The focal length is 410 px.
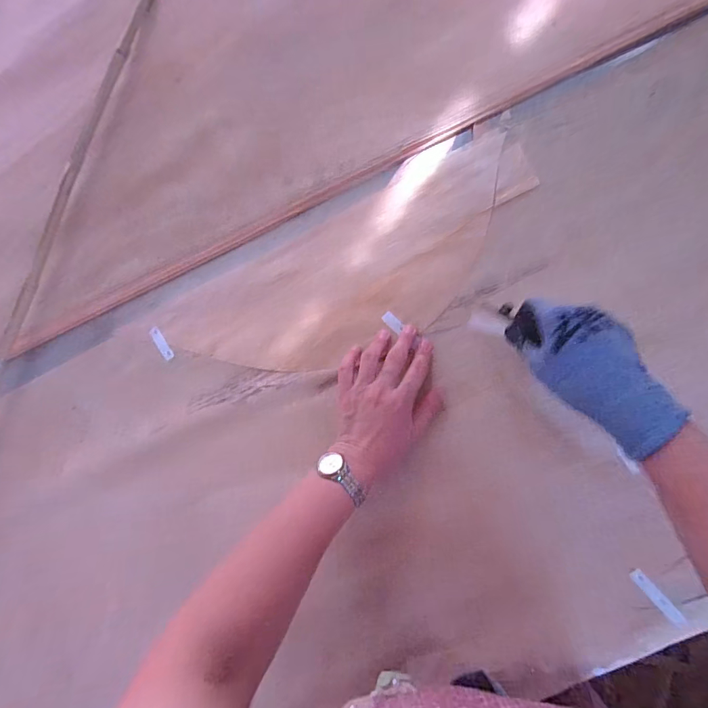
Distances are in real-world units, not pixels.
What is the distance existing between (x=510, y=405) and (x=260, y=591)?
0.30 metres

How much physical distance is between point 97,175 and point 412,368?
18.29 inches

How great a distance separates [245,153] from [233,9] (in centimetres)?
19.1

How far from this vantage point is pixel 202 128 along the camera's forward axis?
52.2 cm

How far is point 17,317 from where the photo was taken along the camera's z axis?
20.66 inches

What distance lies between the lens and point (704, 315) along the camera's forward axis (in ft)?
1.39

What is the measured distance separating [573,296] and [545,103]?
22.0 cm

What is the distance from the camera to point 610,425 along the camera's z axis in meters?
0.33

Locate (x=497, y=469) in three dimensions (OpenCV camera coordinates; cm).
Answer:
(16.1, 12.9, 46.1)

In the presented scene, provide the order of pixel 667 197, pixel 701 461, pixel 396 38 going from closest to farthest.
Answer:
pixel 701 461
pixel 667 197
pixel 396 38

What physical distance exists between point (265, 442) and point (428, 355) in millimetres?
215

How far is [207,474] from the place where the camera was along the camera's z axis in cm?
49.7

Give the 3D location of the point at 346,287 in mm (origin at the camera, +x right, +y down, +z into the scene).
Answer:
(-8, -79, 490)

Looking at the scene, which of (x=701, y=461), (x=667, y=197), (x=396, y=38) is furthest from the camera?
(x=396, y=38)

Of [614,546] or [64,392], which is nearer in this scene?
[614,546]

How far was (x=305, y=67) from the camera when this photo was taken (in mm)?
514

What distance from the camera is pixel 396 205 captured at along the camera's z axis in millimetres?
483

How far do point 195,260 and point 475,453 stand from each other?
0.41 meters

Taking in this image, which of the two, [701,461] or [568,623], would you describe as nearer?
[701,461]

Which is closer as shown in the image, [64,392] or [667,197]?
[667,197]

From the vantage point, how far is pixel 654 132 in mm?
442

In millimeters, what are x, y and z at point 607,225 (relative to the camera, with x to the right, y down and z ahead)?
(274, -139, 446)

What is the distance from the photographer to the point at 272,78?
51.5 cm
